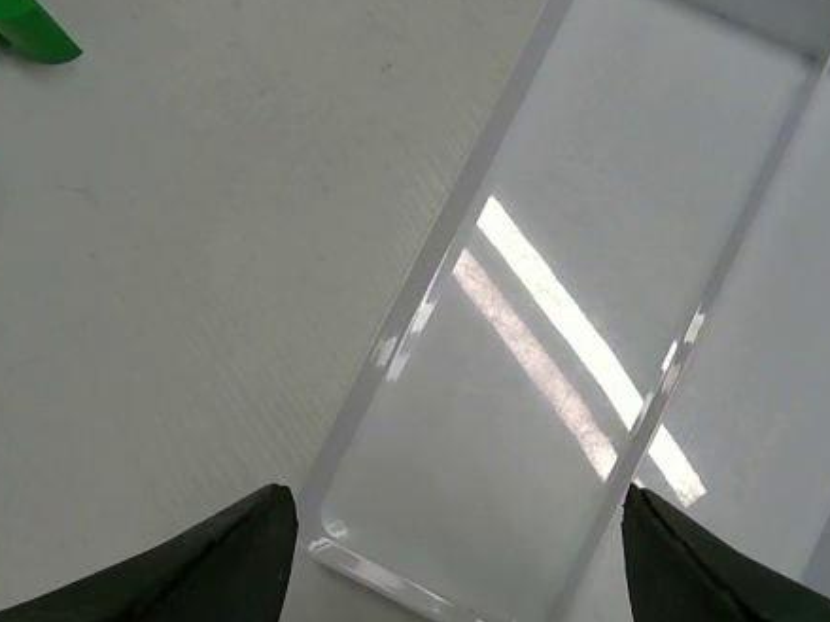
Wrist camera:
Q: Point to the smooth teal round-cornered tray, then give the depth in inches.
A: I can't find the smooth teal round-cornered tray in this picture.
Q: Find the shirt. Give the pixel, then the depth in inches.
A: I can't see the shirt here.
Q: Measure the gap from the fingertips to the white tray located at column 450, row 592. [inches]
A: Roughly 5.7 inches.
